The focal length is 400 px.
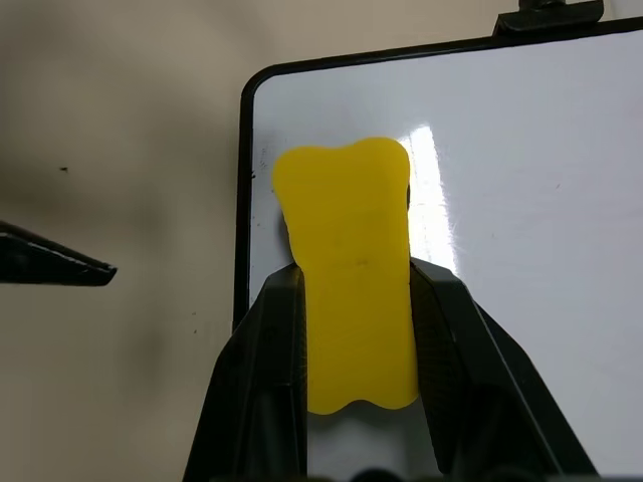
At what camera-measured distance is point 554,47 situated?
5.25 inches

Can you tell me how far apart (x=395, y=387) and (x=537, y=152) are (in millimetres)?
87

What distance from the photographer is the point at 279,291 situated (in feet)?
0.269

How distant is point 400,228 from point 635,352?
74 millimetres

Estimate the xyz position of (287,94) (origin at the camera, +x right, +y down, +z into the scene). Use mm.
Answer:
(-10, -50, 136)

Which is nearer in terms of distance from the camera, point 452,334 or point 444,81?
point 452,334

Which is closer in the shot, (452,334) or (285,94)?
(452,334)

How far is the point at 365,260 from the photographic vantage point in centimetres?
9.3

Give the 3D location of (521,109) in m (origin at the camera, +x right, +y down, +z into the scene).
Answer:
(0.067, -0.042, 0.128)

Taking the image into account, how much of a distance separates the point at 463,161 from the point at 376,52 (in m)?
0.049

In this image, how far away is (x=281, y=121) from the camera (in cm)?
13.2

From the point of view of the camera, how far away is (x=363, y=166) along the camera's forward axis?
0.099 m

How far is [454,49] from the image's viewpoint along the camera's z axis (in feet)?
0.440

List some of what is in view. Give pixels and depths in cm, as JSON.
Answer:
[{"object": "eraser", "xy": [351, 261], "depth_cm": 9.3}]

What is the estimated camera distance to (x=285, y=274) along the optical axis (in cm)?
9.2

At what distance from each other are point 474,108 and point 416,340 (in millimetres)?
83

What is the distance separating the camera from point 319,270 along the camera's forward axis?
0.094 meters
